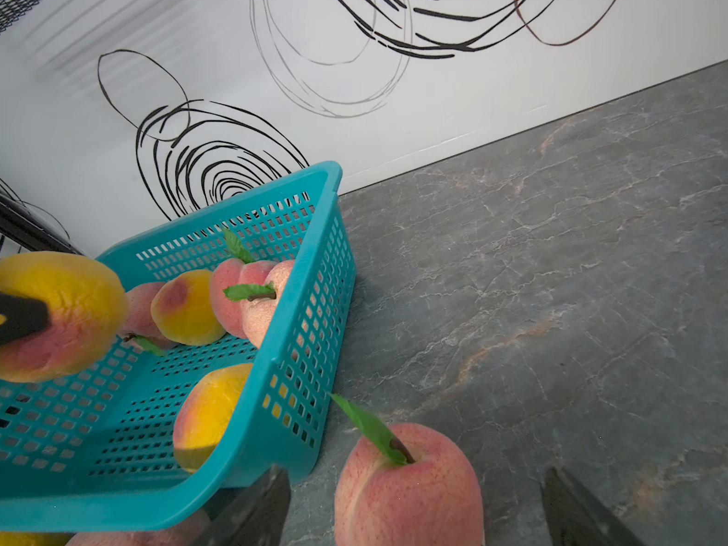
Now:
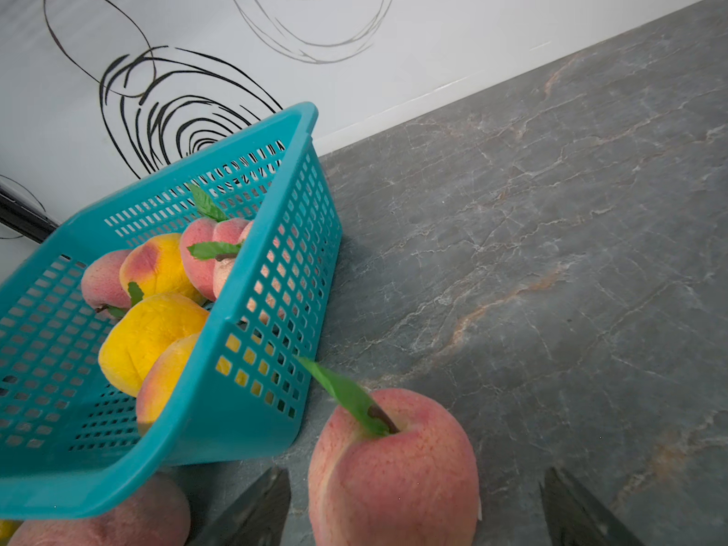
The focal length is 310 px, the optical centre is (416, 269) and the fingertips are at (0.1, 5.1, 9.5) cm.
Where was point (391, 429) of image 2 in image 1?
[409, 460]
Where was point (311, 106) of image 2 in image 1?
[336, 165]
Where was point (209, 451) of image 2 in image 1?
[247, 476]
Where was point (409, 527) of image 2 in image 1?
[426, 544]
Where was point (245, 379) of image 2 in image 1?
[279, 411]
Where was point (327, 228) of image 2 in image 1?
[345, 270]
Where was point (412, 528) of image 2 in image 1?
[428, 545]
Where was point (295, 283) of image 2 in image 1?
[319, 323]
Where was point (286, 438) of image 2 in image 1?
[306, 467]
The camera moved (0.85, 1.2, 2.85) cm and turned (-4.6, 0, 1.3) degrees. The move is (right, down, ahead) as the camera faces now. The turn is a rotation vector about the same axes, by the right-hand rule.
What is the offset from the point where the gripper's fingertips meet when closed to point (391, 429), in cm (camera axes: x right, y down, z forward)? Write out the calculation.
In image 1: (409, 460)
Lens distortion: small
With the camera's turn undone = (409, 460) rotated by (4.6, 0, -1.3) degrees = (413, 427)
Shift in x = 413 − 391 = 22 px
Pixels from centre = 413 − 416 = -3 px
Depth = (focal length × move right − pixels from centre × move ahead) ÷ shift = (310 × 0.85 − (-3) × 2.85) ÷ 22 = (263.5 − (-8.55)) ÷ 22 = 272.05 ÷ 22 = 12.4 cm
Right of the camera ≈ -1.0 cm
Down from the camera ≈ 6.0 cm
Offset = (right, down, depth) − fingertips = (-1.0, 6.0, 12.4) − (0.1, 5.1, 9.5) = (-1.1, 0.9, 2.9) cm
If I closed now, would that point be between the fingertips? no
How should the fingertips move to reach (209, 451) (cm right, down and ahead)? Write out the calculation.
In image 1: (247, 476)
Lens distortion: small
With the camera's turn undone = (247, 476) rotated by (4.6, 0, -1.3) degrees = (259, 445)
Shift in x = 259 − 209 = 50 px
Pixels from centre = 259 − 416 = -157 px
Depth = (focal length × move right − pixels from centre × move ahead) ÷ shift = (310 × 0.85 − (-157) × 2.85) ÷ 50 = (263.5 − (-447.45)) ÷ 50 = 710.95 ÷ 50 = 14.2 cm
Right of the camera ≈ -9.5 cm
Down from the camera ≈ 7.8 cm
Offset = (right, down, depth) − fingertips = (-9.5, 7.8, 14.2) − (0.1, 5.1, 9.5) = (-9.6, 2.7, 4.7) cm
If I closed now, would that point be between the fingertips? no
